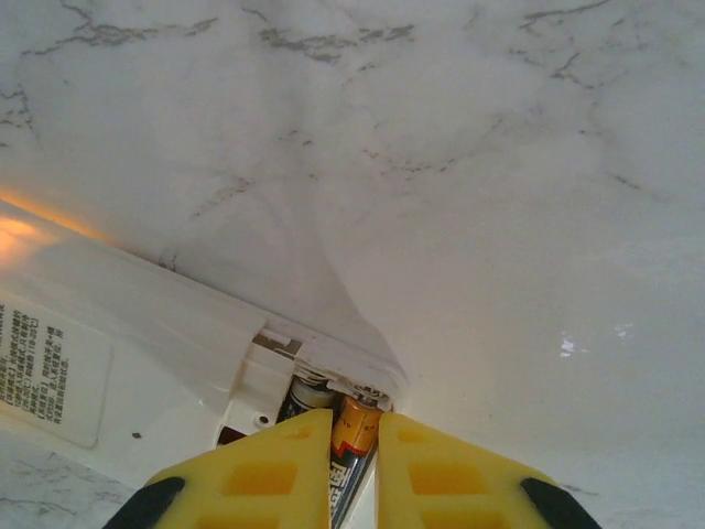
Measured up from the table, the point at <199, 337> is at 0.6 inches.
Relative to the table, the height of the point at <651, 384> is 0.0 inches.
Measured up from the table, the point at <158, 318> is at 0.6 inches.
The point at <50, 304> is 0.7 inches above the table.
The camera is 3.5 inches above the table.
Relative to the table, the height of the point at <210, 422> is 0.7 inches.
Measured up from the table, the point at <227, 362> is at 0.6 inches.
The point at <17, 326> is 0.7 inches above the table.
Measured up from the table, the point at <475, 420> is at 0.0 inches.
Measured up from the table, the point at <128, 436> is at 0.7 inches.
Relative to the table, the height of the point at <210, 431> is 0.7 inches.
